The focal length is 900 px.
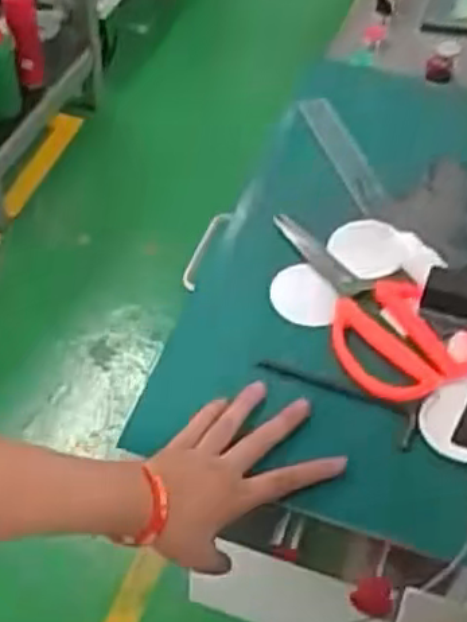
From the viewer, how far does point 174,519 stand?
62.7 centimetres

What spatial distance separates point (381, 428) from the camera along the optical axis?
0.687m

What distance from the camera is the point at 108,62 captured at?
2.315 m

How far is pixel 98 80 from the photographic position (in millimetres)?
2332

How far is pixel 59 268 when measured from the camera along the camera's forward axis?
73.44 inches

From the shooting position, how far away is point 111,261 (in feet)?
6.048

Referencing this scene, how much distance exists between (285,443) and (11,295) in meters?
1.320

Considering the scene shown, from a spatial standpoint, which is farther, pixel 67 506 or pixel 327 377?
pixel 327 377

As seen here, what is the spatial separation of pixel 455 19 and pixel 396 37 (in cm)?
6.7

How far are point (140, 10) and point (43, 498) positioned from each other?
190.8 cm

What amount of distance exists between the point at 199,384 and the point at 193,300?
4.09 inches

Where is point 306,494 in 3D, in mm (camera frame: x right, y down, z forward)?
(52, 131, 638)

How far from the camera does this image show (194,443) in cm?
65.8

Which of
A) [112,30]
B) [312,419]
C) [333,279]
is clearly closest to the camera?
[312,419]

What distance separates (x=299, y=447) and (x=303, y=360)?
79 millimetres

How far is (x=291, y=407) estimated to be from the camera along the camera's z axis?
2.242ft

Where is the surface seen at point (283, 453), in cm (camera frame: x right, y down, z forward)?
(3.7, 10.6, 66.8)

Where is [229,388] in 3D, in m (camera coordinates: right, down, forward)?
(-0.003, 0.061, 0.703)

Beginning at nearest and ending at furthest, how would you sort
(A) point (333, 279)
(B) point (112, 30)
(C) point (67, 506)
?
(C) point (67, 506) < (A) point (333, 279) < (B) point (112, 30)

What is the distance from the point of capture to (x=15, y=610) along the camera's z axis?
128.6 cm

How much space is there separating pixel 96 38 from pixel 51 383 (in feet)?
3.075

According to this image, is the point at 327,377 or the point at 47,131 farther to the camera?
the point at 47,131

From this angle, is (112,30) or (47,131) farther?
(112,30)
